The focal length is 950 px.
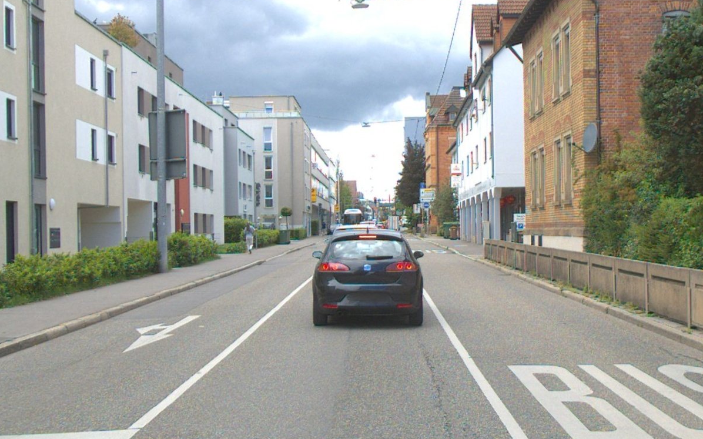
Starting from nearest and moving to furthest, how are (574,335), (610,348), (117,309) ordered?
(610,348)
(574,335)
(117,309)

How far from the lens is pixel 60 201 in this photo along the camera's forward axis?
3603 cm

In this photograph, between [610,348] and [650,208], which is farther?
[650,208]

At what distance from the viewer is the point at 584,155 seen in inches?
1097

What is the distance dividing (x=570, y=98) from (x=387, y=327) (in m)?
17.3

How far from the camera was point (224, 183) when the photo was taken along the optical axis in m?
74.0

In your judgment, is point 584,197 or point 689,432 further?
point 584,197

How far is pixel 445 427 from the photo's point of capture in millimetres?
7323

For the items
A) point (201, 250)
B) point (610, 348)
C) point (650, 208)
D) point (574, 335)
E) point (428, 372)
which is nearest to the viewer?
point (428, 372)

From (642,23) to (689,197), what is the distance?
9677 millimetres

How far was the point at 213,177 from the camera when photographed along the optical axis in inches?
2751

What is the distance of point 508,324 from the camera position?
14.7 metres

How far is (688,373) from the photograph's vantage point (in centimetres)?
997

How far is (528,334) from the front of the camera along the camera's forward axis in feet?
44.2

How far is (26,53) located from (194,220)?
29.5 m

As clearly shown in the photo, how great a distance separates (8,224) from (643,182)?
795 inches

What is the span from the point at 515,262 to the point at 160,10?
45.1 ft

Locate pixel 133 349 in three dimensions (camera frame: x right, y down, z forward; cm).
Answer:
(-292, 166, 1288)

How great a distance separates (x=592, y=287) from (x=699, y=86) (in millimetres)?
4972

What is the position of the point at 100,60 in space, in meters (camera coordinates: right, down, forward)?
(-10.83, -6.53, 41.49)

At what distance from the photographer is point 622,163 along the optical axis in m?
24.5

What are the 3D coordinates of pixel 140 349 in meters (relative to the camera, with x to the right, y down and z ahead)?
(-2.82, 1.65, 12.80)

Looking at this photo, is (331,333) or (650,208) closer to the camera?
(331,333)
